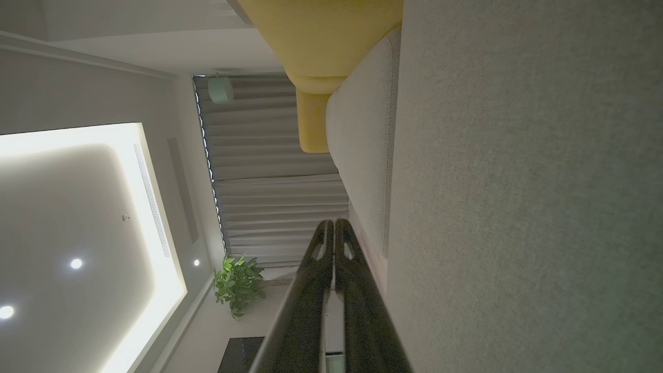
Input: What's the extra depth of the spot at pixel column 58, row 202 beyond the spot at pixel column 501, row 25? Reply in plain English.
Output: 1.51 meters more distance.
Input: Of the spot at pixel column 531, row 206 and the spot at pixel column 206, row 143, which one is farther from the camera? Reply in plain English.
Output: The spot at pixel column 206, row 143, I'd say.
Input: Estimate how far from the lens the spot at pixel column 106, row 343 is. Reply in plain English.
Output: It's about 2.05 meters away.
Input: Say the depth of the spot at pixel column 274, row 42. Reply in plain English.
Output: Looks like 0.77 meters.
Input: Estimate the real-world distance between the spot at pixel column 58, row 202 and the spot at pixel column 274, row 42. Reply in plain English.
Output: The distance is about 1.96 meters.
